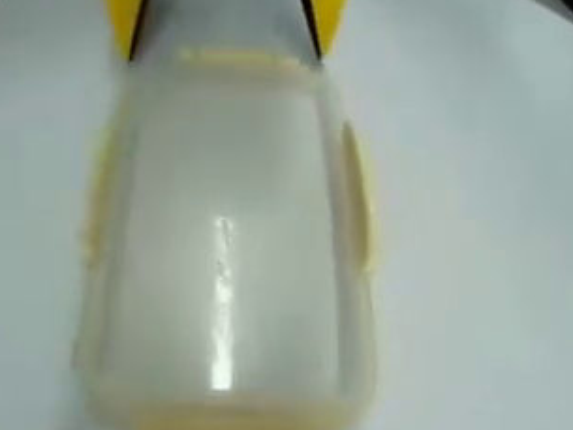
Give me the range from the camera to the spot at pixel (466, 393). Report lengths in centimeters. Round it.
Approximately 15 cm.

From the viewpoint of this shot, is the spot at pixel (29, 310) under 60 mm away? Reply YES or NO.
NO

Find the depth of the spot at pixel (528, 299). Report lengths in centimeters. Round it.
About 18 cm.

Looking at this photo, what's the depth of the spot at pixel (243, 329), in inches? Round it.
Roughly 6 in from the viewpoint.

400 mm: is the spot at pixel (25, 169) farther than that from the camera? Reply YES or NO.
NO

